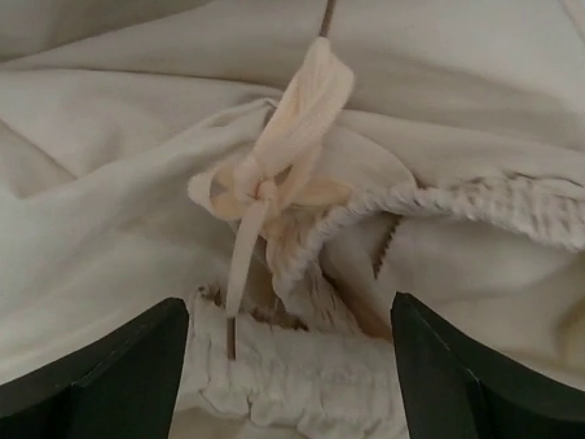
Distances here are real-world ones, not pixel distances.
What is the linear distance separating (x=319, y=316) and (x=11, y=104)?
126 mm

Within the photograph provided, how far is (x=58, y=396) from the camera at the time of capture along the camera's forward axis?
7.8 centimetres

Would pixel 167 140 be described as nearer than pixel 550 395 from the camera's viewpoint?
No

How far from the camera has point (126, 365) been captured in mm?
99

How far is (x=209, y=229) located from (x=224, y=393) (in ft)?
0.199

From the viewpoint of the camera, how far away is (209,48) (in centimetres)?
16.9

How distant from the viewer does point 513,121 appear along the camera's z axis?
0.609 feet

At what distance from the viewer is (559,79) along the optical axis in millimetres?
180

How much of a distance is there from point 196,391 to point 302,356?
0.037 meters

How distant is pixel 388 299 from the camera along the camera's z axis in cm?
19.3

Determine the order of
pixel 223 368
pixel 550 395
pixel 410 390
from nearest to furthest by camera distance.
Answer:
pixel 550 395
pixel 410 390
pixel 223 368

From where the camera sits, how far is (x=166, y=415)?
12.4 cm

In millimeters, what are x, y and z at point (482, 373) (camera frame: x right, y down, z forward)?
(32, 26, 84)

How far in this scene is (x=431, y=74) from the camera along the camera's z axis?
182 mm

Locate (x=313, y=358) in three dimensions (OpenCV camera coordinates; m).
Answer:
(0.007, 0.047, 0.173)

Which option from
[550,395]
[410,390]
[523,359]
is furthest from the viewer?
[523,359]

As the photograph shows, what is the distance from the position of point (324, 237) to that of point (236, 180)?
3.2cm

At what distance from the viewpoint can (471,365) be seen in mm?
88

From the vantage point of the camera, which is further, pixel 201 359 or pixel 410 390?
pixel 201 359

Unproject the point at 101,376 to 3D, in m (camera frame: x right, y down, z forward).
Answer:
(-0.033, 0.027, 0.088)

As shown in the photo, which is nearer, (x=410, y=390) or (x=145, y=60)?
(x=410, y=390)

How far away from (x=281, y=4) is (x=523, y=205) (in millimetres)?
100

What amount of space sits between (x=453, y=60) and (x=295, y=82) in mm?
62
